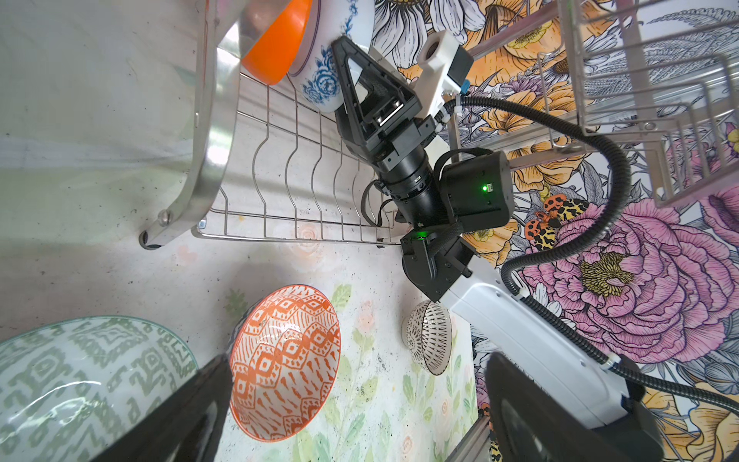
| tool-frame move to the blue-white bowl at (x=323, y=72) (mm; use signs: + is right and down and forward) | -29, -96, +203 |
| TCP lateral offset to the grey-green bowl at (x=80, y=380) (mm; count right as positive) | -177 |
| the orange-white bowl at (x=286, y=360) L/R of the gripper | left |
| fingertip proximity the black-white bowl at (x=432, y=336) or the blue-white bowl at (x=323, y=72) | blue-white bowl |
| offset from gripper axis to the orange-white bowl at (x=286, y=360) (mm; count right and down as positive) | -76, +157 |
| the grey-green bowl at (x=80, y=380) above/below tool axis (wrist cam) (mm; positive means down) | +71 |
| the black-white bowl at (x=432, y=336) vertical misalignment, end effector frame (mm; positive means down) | +304 |
